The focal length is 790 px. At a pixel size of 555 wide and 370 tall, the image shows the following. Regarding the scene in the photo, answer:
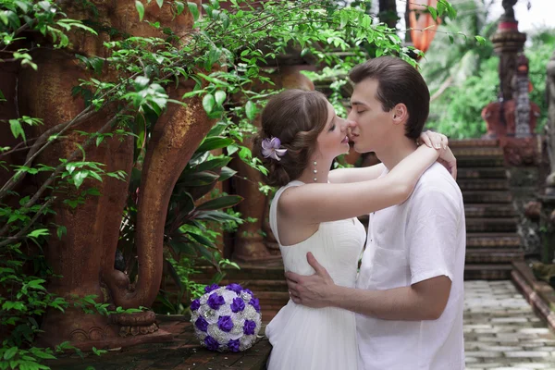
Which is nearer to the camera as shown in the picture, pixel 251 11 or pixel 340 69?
pixel 251 11

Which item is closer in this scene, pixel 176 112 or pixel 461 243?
pixel 461 243

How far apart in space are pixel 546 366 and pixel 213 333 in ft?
12.4

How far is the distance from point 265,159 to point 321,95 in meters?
0.31

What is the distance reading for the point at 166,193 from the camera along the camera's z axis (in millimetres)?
3416

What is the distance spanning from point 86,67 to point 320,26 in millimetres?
999

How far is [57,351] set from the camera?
2.86 m

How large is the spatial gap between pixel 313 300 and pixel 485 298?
268 inches

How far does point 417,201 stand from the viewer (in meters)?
2.50

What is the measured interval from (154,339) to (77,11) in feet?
4.55

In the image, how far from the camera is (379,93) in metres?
2.62

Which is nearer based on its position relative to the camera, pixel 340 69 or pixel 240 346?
pixel 240 346

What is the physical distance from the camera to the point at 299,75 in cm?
619

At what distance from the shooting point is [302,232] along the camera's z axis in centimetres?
281

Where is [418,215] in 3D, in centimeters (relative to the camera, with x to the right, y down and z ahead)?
(44, 10, 248)

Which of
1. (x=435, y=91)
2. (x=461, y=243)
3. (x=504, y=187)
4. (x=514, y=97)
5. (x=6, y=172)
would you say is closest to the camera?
(x=461, y=243)

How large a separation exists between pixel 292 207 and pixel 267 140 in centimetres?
27

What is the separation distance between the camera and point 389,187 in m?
2.48

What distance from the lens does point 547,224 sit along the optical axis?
9.17m

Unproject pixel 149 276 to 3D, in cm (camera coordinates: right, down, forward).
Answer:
(-55, 39, 337)

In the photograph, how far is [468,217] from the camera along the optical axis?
1187 cm

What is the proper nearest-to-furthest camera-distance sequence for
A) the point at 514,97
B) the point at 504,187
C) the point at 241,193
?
the point at 241,193, the point at 504,187, the point at 514,97

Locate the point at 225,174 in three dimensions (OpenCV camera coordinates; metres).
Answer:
(-0.30, -0.06, 4.56)
